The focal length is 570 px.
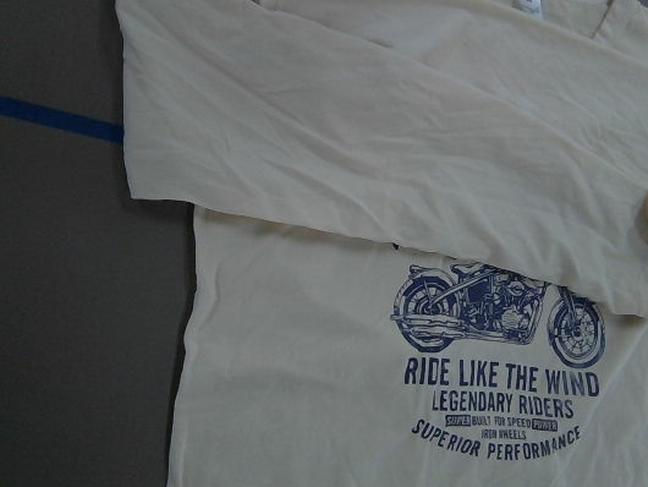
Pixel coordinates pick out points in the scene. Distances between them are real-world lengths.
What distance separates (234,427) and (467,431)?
0.153 metres

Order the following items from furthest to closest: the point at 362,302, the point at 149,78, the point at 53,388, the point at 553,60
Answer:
1. the point at 553,60
2. the point at 362,302
3. the point at 149,78
4. the point at 53,388

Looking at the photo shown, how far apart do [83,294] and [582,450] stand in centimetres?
34.5

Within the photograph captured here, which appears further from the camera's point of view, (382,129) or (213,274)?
(382,129)

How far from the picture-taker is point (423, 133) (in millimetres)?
378

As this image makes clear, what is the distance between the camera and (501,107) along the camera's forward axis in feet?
1.307

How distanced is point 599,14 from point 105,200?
1.301 ft

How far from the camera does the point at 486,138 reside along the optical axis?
393mm

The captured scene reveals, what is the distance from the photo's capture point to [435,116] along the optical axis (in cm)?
38.1

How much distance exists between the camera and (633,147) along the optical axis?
1.451 feet

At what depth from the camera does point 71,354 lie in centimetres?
29.8

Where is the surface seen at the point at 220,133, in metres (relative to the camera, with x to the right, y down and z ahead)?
(-0.060, -0.064, 0.331)

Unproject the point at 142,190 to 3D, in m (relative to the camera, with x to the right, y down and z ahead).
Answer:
(-0.098, -0.029, 0.309)

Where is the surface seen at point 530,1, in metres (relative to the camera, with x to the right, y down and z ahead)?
(0.154, -0.180, 0.421)

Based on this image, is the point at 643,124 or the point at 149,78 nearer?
the point at 149,78

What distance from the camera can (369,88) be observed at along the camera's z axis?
1.204 feet

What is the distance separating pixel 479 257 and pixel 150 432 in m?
0.231

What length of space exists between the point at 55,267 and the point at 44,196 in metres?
0.038

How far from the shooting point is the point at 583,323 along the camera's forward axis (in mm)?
414

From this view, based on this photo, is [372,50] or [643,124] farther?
[643,124]

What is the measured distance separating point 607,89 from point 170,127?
1.094 feet

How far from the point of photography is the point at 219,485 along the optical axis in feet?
1.034

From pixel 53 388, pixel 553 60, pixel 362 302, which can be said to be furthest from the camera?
pixel 553 60
